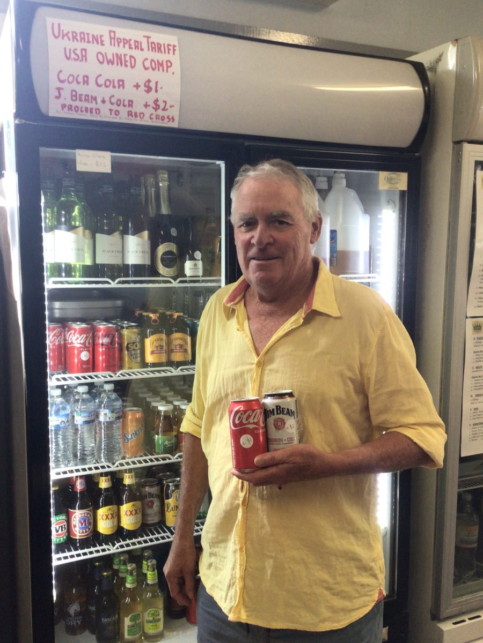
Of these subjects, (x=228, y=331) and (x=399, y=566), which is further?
(x=399, y=566)

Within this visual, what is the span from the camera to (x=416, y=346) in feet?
7.27

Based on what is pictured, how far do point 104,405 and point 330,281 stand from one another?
1.06 meters

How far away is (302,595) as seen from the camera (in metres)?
1.26

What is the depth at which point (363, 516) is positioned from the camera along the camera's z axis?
4.40 ft

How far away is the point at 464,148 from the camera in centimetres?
200

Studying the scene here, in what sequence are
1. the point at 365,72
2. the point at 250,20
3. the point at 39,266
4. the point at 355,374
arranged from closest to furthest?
the point at 355,374 < the point at 39,266 < the point at 365,72 < the point at 250,20

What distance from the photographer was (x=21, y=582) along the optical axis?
1891 mm

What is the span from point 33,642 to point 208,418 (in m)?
0.94

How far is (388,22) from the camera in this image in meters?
2.74

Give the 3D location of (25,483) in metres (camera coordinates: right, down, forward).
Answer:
(-0.73, 0.55, 1.83)

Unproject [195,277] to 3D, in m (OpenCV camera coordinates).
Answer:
(-0.18, -0.17, 2.04)

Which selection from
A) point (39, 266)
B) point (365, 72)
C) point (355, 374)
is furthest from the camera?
point (365, 72)

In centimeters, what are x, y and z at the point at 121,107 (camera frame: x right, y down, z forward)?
(-37, -65, 164)

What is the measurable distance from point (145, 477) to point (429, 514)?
1.15 m

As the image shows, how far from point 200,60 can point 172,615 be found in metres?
2.04

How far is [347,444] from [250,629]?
0.50m

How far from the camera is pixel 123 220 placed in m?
2.06

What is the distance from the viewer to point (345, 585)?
1275 millimetres

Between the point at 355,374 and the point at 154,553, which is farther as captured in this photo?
the point at 154,553

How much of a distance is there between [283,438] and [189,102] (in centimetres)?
112

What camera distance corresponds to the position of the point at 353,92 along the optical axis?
192 centimetres

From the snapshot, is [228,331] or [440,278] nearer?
[228,331]
